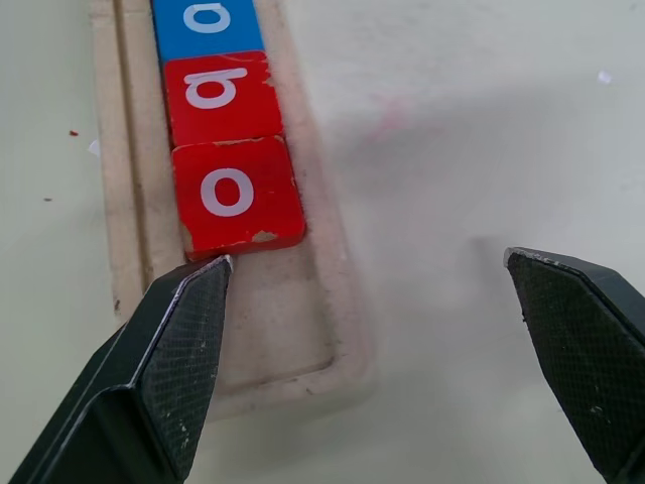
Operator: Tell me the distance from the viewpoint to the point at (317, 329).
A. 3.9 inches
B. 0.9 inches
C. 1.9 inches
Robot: A
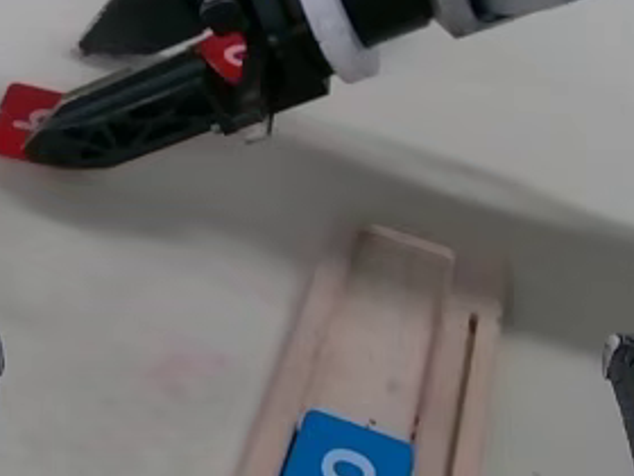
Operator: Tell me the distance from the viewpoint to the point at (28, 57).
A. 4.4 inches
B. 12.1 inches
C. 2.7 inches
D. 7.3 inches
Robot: B
